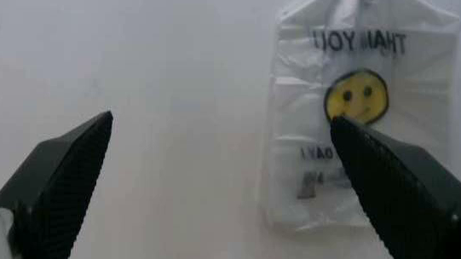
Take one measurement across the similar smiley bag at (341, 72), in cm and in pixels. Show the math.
Actual size ≈ 29.4 cm
Edges: (271, 66), (451, 83)
Size in the image = sqrt((451 - 271)^2 + (83 - 66)^2) = 181 px
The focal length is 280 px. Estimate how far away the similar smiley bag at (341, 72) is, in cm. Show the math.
Distance = focal length * actual size / size in the image = 280 * 29.4 / 181 = 45.5 cm
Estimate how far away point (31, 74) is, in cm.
47.1
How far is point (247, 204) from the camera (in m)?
0.538
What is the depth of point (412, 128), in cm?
47.6
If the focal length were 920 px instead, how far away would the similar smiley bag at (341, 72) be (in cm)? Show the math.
Distance = focal length * actual size / size in the image = 920 * 29.4 / 181 = 149.4 cm
